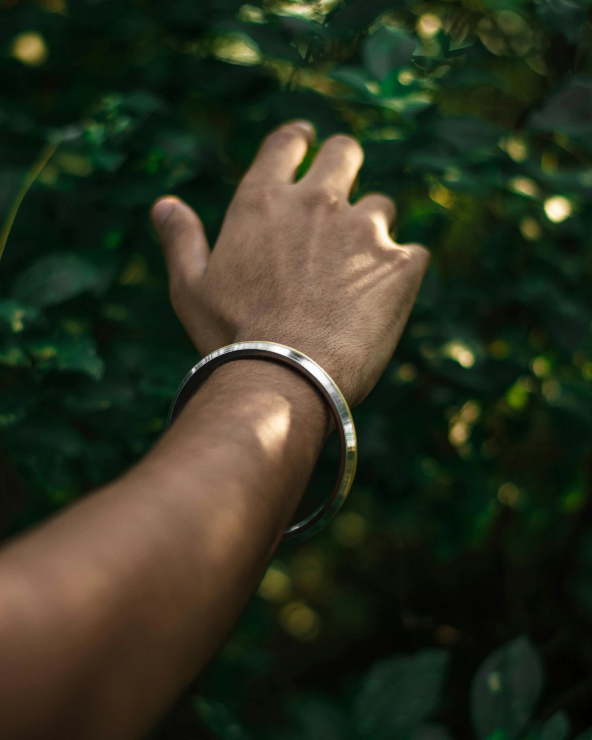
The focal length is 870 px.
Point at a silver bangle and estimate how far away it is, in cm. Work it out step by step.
Location: (325, 391)
Edges: (229, 345), (348, 491)
Size in pixels = √((348 − 229)² + (491 − 345)²) = 188 px
True size ≈ 6.5 cm
Distance from the camera = focal length × true size ÷ size in pixels = 870 × 6.5 ÷ 188 = 30.1 cm
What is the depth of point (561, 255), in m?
0.408
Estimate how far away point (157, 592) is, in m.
0.230
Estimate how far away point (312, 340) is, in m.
0.308
